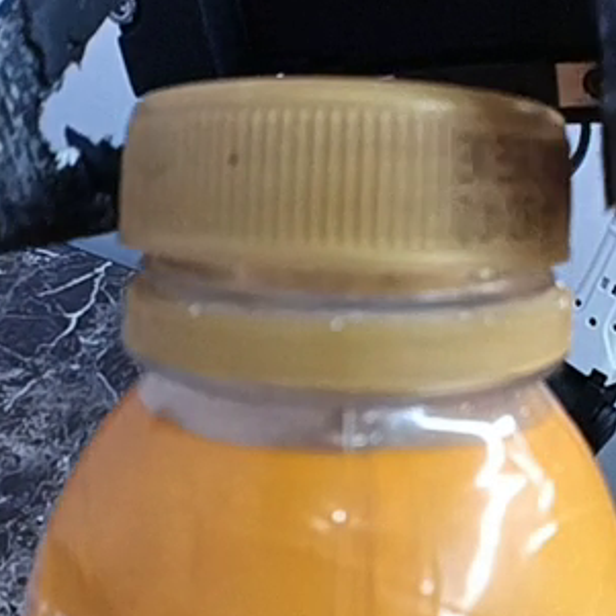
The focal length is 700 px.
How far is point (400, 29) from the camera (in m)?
0.119
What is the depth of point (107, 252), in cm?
76.6
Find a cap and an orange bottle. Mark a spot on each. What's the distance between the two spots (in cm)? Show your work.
Cap: at (375, 197), depth ~ 4.9 cm
Orange bottle: at (334, 580), depth ~ 5.0 cm
Gap in the image plane ~ 2.8 cm
Depth gap = 5.0 - 4.9 = 0.1 cm
Distance = sqrt(gap in the image plane**2 + depth gap**2) = sqrt(2.8**2 + 0.1**2) = 2.8 cm
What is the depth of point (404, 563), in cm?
5.1
